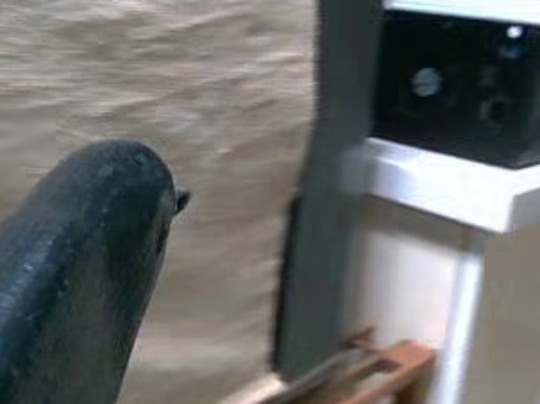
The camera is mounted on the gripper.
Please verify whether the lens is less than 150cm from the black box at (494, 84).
yes

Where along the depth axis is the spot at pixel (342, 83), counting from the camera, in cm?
It's about 48.0cm away.

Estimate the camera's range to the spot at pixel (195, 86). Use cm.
It's about 37.9cm away.

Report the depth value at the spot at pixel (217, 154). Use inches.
The camera is 15.8in from the spot at pixel (217, 154).

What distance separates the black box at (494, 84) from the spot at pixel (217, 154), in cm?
About 36.2cm, straight-line.

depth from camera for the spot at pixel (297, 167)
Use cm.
Estimated at 45.5cm.

